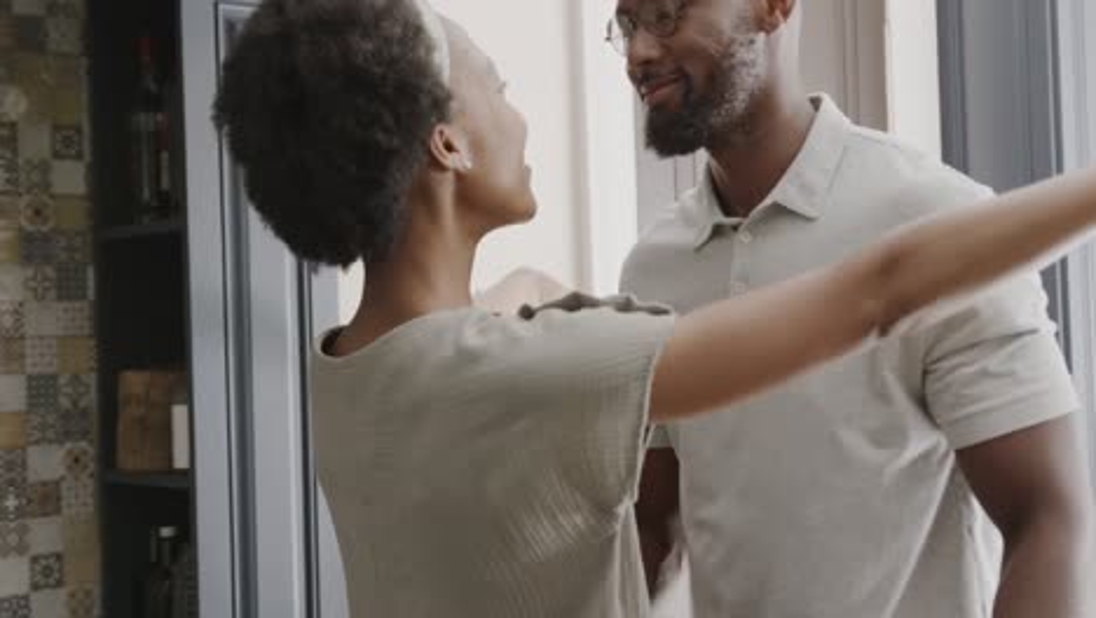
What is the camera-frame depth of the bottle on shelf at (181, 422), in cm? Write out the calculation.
Edges: (179, 374), (181, 470)
True size across the view: about 15.6 cm
Apparent size = sqrt((181 - 179)^2 + (470 - 374)^2) = 96 px
Focal length: about 1450 px
Distance from the camera = focal length * true size / apparent size = 1450 * 15.6 / 96 = 235.6 cm
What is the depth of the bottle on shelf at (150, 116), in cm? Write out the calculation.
Edges: (144, 34), (153, 218)
True size across the view: about 32.1 cm
Apparent size = sqrt((153 - 144)^2 + (218 - 34)^2) = 184 px
Distance from the camera = focal length * true size / apparent size = 1450 * 32.1 / 184 = 253.0 cm
